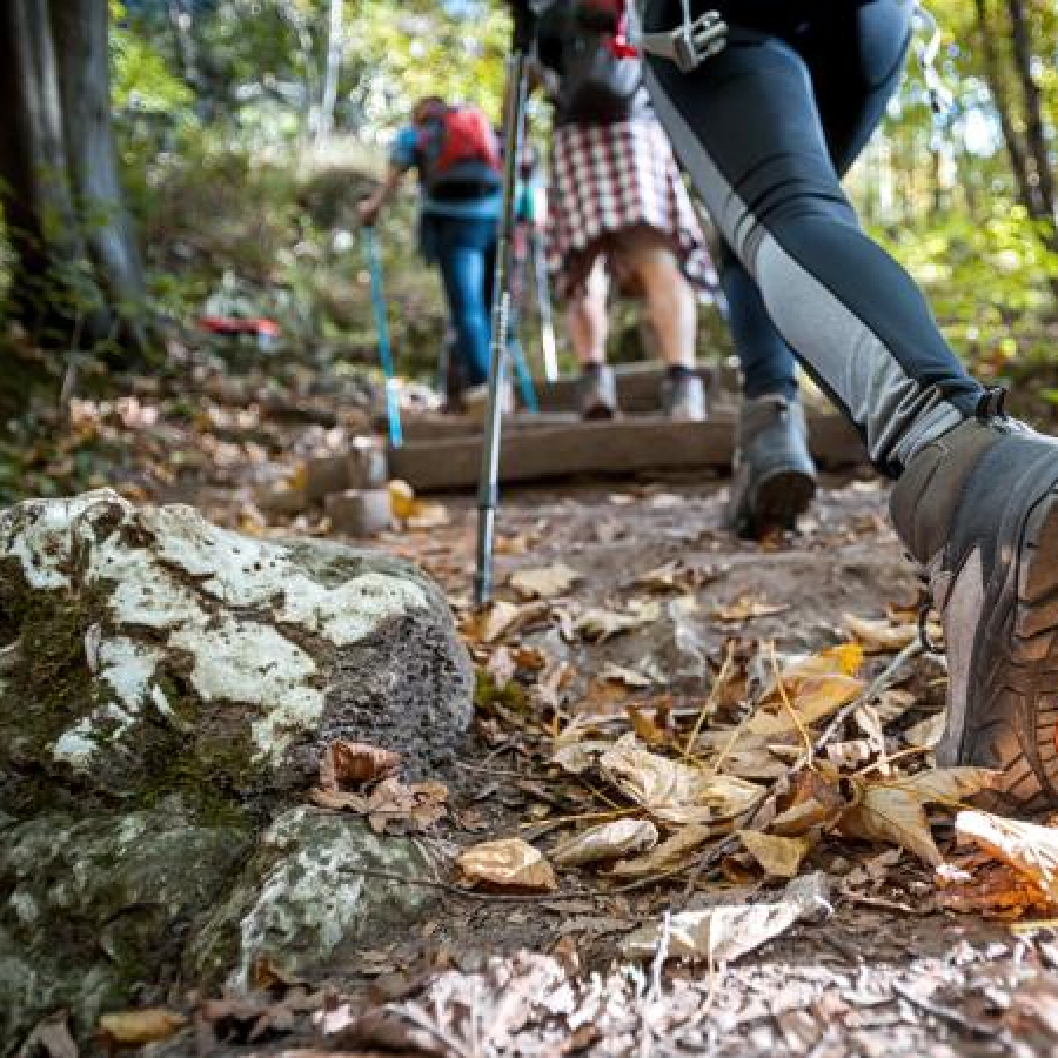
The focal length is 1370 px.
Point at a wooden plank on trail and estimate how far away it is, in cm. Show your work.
Position in the image: (603, 450)
Endpoints: (391, 464), (856, 440)
Span in pixels = sqrt((856 - 391)**2 + (464 - 440)**2) = 466 px
Real span ~ 108.9 cm
Depth = focal length * real span / span in pixels = 1370 * 108.9 / 466 = 320.2 cm
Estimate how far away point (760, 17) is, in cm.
187.6
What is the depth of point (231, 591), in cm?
179.9
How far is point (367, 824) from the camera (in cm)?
166.5
